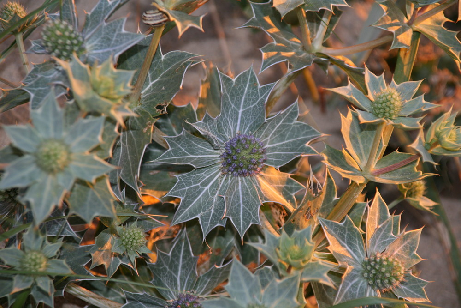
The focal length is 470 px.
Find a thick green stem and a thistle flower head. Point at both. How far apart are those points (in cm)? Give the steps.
Thick green stem: pixel (146, 65), depth ≈ 25.1 cm
Thistle flower head: pixel (386, 101), depth ≈ 24.5 cm
Difference across the image ≈ 12.9 cm
Depth difference = 25.1 − 24.5 = 0.6 cm
Distance = √(difference across the image² + depth difference²) = √(12.9² + 0.6²) = 12.9 cm
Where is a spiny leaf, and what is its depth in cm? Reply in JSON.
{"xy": [92, 200], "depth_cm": 19.9}
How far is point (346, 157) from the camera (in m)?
0.267
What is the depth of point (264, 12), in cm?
29.2
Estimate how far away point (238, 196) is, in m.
0.269
